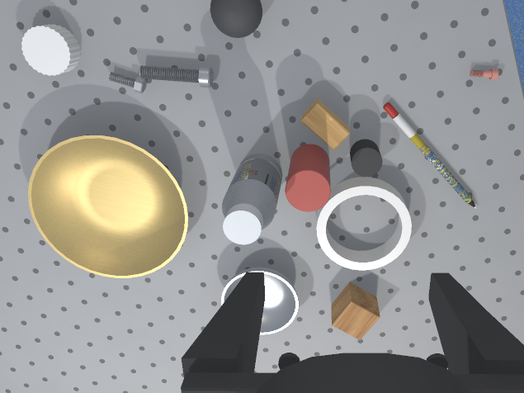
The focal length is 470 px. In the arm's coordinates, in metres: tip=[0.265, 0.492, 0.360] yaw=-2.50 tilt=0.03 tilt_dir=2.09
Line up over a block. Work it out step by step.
Block: pixel (325, 124)
Spot straight below the gripper: (332, 104)
Offset right in the picture ≈ -0.007 m
Offset up in the picture ≈ -0.012 m
Picture right, in the arm's axes = (cos(yaw), sin(yaw)) = (cos(-2.50), sin(-2.50)) = (-0.801, -0.598)
Picture up, in the arm's axes = (-sin(yaw), cos(yaw)) = (0.598, -0.801)
Move = offset right × picture right + offset up × picture up = -0.007 × (-0.801, -0.598) + (-0.012) × (0.598, -0.801) = (-0.002, 0.014) m
New position = tip + move = (0.265, 0.492) + (-0.002, 0.014) = (0.263, 0.506) m
Length of the move = √((-0.002)² + 0.014²) = 0.014 m
Lined up to begin with (within 0.02 m)? 0.014 < 0.02, so yes
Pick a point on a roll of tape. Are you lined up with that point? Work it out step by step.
Roll of tape: pixel (373, 254)
Spot straight below the gripper: (332, 104)
Offset right in the picture ≈ 0.045 m
Offset up in the picture ≈ -0.156 m
Picture right, in the arm's axes = (cos(yaw), sin(yaw)) = (cos(-2.50), sin(-2.50)) = (-0.801, -0.598)
Picture up, in the arm's axes = (-sin(yaw), cos(yaw)) = (0.598, -0.801)
Move = offset right × picture right + offset up × picture up = 0.045 × (-0.801, -0.598) + (-0.156) × (0.598, -0.801) = (-0.129, 0.098) m
New position = tip + move = (0.265, 0.492) + (-0.129, 0.098) = (0.136, 0.590) m
Length of the move = √((-0.129)² + 0.098²) = 0.162 m
Lined up (within 0.02 m)? 0.162 ≥ 0.02, so no
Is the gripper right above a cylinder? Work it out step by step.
Cylinder: pixel (309, 178)
Spot straight below the gripper: (332, 104)
Offset right in the picture ≈ -0.021 m
Offset up in the picture ≈ -0.046 m
Picture right, in the arm's axes = (cos(yaw), sin(yaw)) = (cos(-2.50), sin(-2.50)) = (-0.801, -0.598)
Picture up, in the arm's axes = (-sin(yaw), cos(yaw)) = (0.598, -0.801)
Move = offset right × picture right + offset up × picture up = -0.021 × (-0.801, -0.598) + (-0.046) × (0.598, -0.801) = (-0.011, 0.049) m
New position = tip + move = (0.265, 0.492) + (-0.011, 0.049) = (0.254, 0.541) m
Length of the move = √((-0.011)² + 0.049²) = 0.050 m
Lined up (within 0.02 m)? 0.050 ≥ 0.02, so no
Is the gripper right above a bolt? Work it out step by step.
Bolt: pixel (179, 74)
Spot straight below the gripper: (332, 104)
Offset right in the picture ≈ -0.137 m
Offset up in the picture ≈ 0.030 m
Picture right, in the arm's axes = (cos(yaw), sin(yaw)) = (cos(-2.50), sin(-2.50)) = (-0.801, -0.598)
Picture up, in the arm's axes = (-sin(yaw), cos(yaw)) = (0.598, -0.801)
Move = offset right × picture right + offset up × picture up = -0.137 × (-0.801, -0.598) + 0.030 × (0.598, -0.801) = (0.128, 0.058) m
New position = tip + move = (0.265, 0.492) + (0.128, 0.058) = (0.393, 0.550) m
Length of the move = √(0.128² + 0.058²) = 0.141 m
Lined up (within 0.02 m)? 0.141 ≥ 0.02, so no
